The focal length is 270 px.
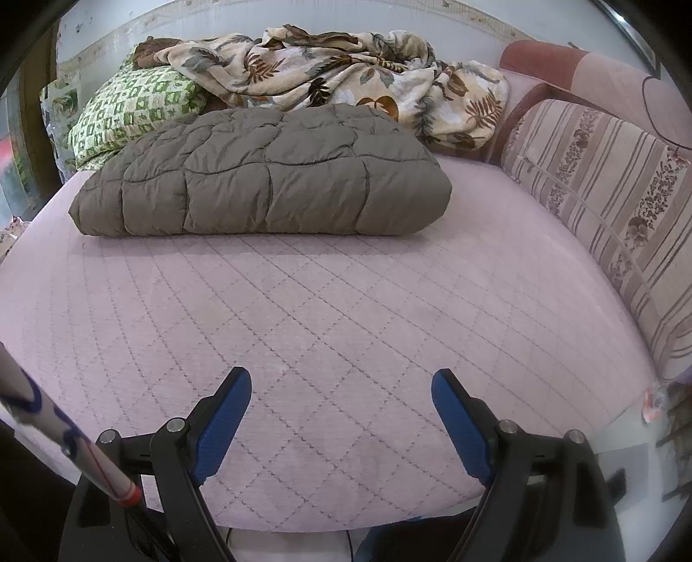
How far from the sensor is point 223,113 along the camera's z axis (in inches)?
14.08

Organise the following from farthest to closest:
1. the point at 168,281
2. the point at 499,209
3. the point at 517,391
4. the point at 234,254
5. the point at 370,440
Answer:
the point at 499,209, the point at 234,254, the point at 168,281, the point at 517,391, the point at 370,440

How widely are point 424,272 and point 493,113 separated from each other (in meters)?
0.65

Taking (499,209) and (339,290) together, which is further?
(499,209)

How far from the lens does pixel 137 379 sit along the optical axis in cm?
16.7

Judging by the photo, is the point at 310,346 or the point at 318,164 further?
the point at 318,164

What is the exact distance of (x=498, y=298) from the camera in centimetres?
26.8

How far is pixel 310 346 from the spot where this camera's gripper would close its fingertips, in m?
0.09

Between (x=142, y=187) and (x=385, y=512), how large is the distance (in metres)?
0.39

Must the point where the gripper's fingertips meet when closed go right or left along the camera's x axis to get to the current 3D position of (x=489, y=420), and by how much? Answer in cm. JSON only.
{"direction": "right", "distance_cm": 4.8}

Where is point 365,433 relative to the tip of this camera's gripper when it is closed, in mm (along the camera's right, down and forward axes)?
(16, 59, 41)

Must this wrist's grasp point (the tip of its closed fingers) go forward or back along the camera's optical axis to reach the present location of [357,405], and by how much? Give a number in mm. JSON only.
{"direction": "forward", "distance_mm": 54}

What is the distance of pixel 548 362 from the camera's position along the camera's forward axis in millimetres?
212

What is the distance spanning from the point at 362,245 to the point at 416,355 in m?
0.15

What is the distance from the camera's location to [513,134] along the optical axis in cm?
56.6

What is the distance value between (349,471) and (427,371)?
10.2 centimetres

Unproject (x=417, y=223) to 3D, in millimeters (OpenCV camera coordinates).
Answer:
(88, -87, 294)

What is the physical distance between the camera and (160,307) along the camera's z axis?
21.7 cm

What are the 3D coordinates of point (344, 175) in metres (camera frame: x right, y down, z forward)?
(0.002, -0.125, 0.252)

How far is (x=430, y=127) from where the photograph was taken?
1.770ft

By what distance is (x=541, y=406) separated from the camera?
0.600 ft

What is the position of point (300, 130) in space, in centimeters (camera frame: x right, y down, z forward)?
(-5.2, -21.0, 28.4)

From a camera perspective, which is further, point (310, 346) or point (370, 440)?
point (310, 346)

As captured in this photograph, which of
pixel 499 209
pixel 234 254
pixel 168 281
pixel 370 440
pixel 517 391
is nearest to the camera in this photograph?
pixel 370 440

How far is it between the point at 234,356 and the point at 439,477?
182 mm

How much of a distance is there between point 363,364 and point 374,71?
0.72 m

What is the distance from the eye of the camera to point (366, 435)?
169 millimetres
